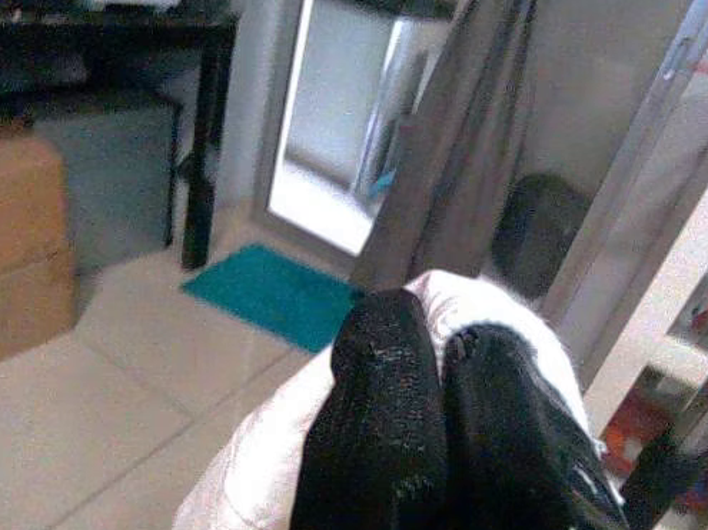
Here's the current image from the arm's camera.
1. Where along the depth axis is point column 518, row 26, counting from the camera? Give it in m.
around 1.148 m
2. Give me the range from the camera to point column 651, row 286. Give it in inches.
around 36.7 in
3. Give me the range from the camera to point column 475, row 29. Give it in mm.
around 1190 mm
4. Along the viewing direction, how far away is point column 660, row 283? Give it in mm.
around 925 mm
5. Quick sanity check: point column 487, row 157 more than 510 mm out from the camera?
yes
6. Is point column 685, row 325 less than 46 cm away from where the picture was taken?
no
